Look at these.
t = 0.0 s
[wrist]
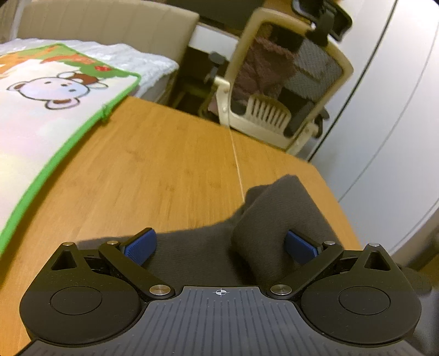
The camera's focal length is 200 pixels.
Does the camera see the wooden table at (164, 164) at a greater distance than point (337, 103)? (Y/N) N
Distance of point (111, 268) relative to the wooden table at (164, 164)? Approximately 205 millimeters.
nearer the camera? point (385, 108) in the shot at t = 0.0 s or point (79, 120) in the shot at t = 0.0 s Point (79, 120) in the shot at t = 0.0 s.
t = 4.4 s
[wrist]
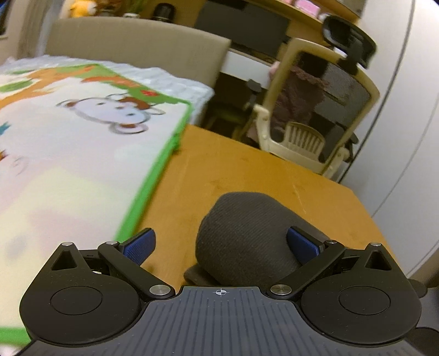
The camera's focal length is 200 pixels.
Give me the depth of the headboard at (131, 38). It's about 986 millimeters away.
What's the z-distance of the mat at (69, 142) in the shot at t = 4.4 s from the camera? Close to 223 millimeters.
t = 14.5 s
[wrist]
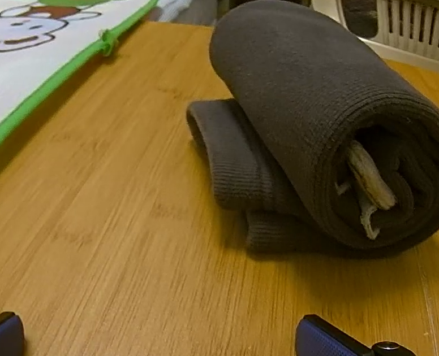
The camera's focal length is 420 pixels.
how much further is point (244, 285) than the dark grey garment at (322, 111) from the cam Approximately 32 millimeters.
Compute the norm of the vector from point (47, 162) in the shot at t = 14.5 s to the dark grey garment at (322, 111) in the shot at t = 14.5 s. It comes to 162 millimeters.
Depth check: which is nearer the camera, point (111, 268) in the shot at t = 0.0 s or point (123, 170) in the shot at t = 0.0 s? Pretty sure it's point (111, 268) in the shot at t = 0.0 s.
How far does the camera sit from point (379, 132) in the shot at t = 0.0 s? Roughly 689 millimeters from the viewpoint.
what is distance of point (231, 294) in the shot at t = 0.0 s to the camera Approximately 59 millimeters.
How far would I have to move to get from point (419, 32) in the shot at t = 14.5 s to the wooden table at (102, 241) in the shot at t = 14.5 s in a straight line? 782 millimeters or so.
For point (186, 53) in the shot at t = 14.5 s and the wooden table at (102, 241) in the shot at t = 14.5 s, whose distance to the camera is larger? point (186, 53) in the shot at t = 14.5 s
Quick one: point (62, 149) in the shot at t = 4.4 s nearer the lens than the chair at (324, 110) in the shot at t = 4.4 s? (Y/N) Y
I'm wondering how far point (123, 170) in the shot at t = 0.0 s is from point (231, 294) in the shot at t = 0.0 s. Close to 213 millimeters.
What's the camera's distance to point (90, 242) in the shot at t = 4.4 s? Its depth is about 136 millimeters.
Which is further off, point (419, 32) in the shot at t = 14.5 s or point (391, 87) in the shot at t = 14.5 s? Point (419, 32) in the shot at t = 14.5 s is the more distant one.
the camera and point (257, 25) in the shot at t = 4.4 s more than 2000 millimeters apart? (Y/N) N
